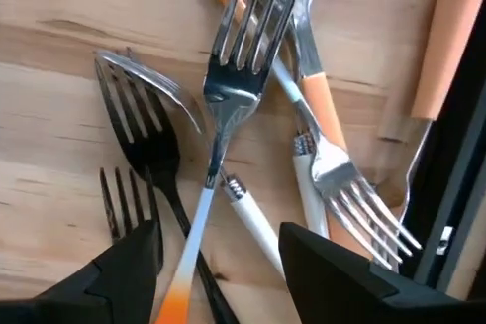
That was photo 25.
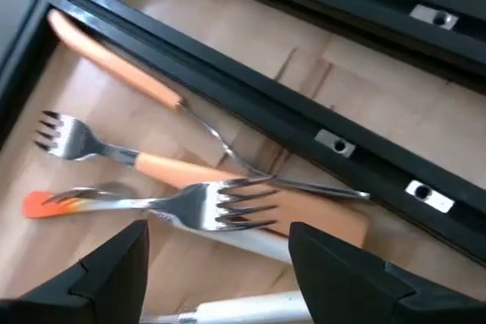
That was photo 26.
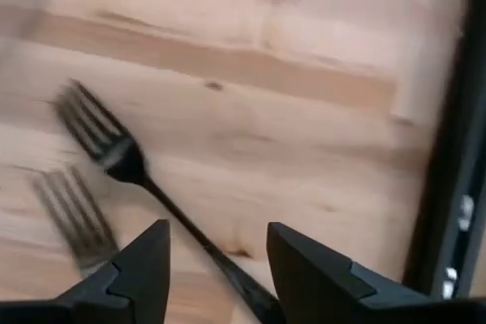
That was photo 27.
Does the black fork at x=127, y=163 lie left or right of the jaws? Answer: left
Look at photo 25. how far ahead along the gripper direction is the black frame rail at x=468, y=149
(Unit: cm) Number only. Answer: 4.3
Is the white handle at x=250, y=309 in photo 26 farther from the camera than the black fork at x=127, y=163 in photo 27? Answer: Nope.
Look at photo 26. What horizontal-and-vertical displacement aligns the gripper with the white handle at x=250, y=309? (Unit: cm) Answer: right: 1.3, then down: 4.8
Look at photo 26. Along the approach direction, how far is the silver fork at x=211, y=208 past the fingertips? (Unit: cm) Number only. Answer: 3.5
